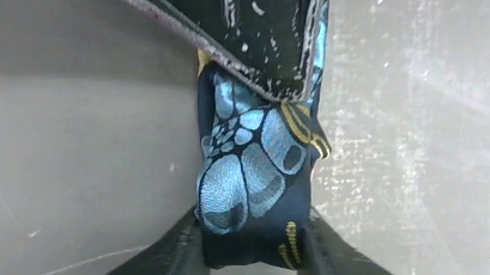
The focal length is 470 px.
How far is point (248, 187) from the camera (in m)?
0.123
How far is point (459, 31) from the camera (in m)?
0.165
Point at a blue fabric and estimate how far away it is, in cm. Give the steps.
Pixel: (262, 146)
Endpoints: (200, 135), (325, 137)
Size in the image = sqrt((325 - 200)^2 + (137 - 135)^2) = 125 px
Real size: about 3.7 cm
Distance = focal length * real size / size in the image = 470 * 3.7 / 125 = 13.9 cm
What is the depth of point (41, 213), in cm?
16.2
